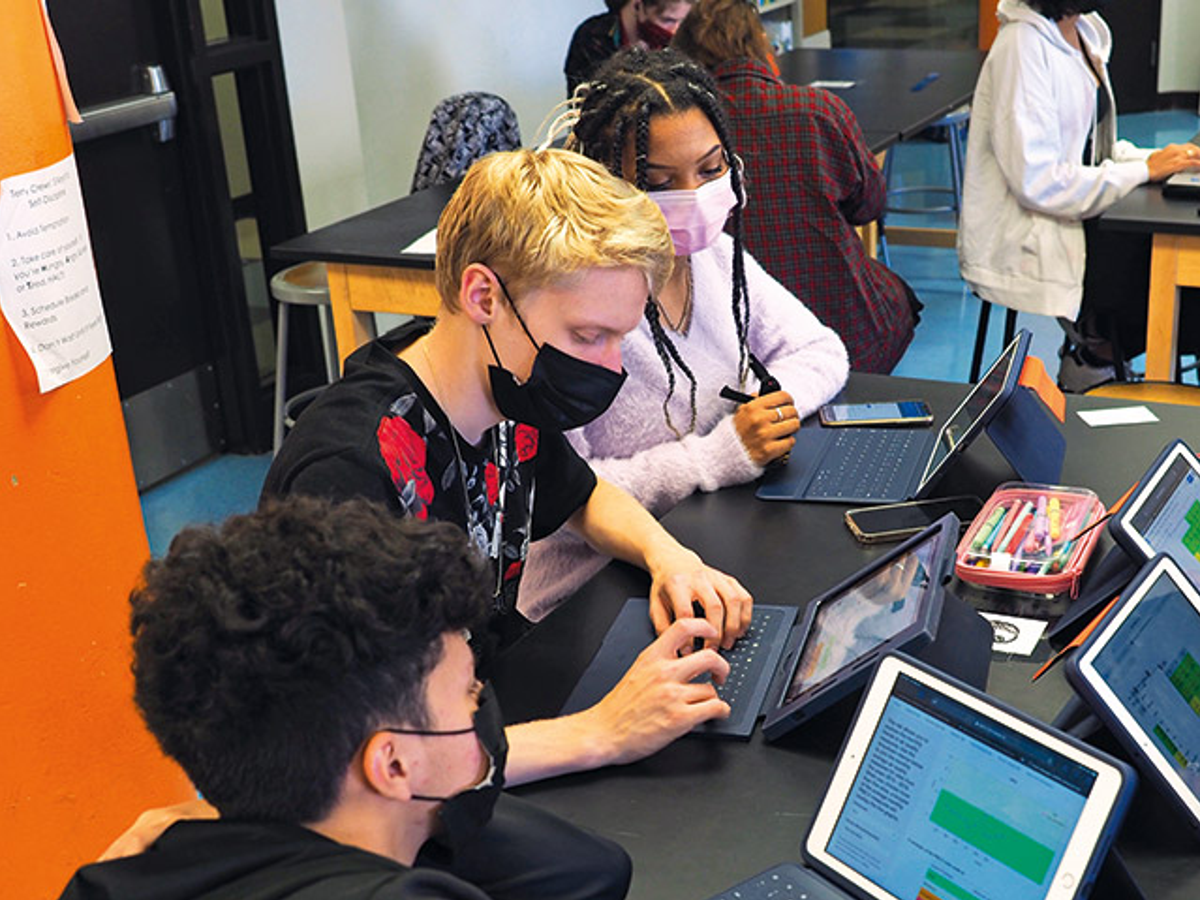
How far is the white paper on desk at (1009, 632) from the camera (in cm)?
189.9
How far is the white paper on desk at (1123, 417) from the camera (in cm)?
258.6
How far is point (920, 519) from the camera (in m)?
2.221
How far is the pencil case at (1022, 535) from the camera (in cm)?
205.9
